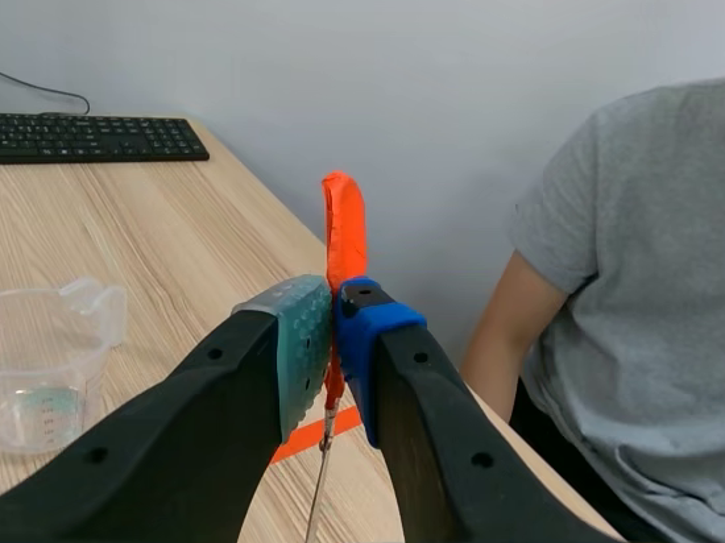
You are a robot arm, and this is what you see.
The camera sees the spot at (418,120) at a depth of 87.1cm.
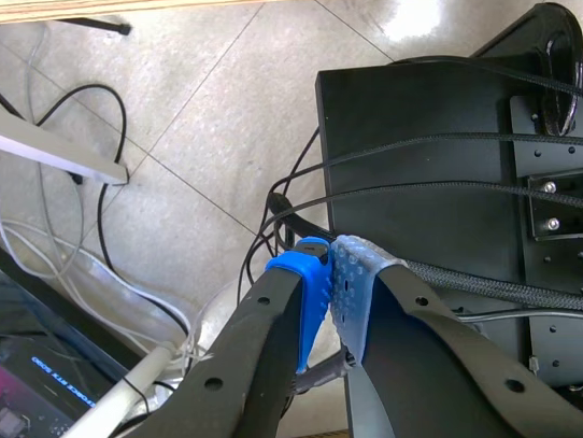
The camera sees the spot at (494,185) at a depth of 26.7cm.
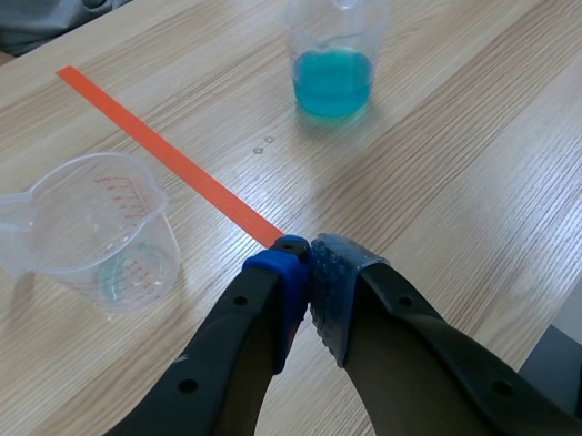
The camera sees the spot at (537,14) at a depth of 53.8cm.
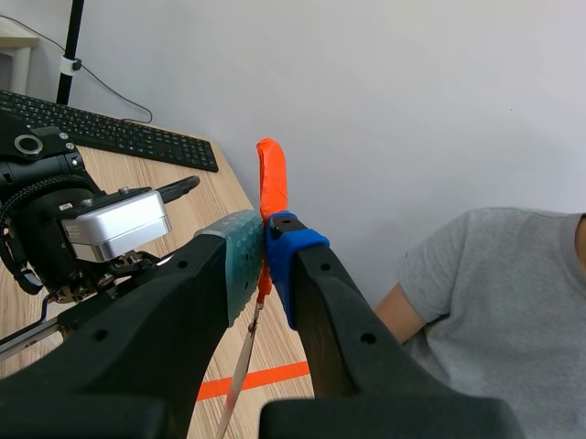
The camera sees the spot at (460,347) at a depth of 66.3cm.
